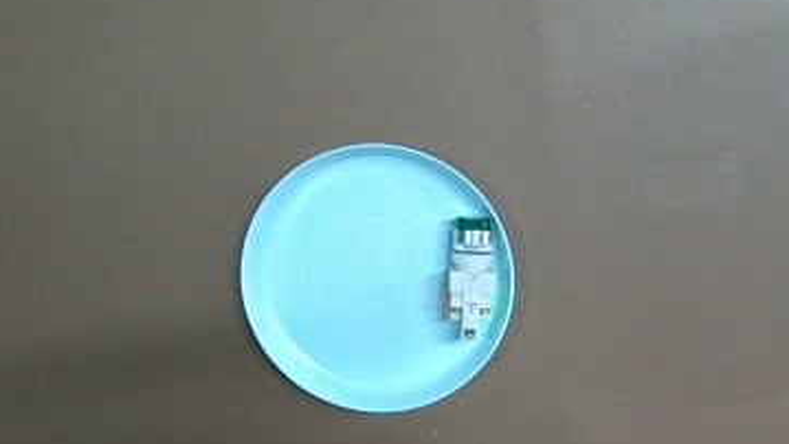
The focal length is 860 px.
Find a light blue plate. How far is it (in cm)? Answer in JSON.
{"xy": [346, 253], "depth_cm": 58.4}
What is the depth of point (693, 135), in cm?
57.7
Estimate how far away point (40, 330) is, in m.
0.591
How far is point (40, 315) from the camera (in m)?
0.589
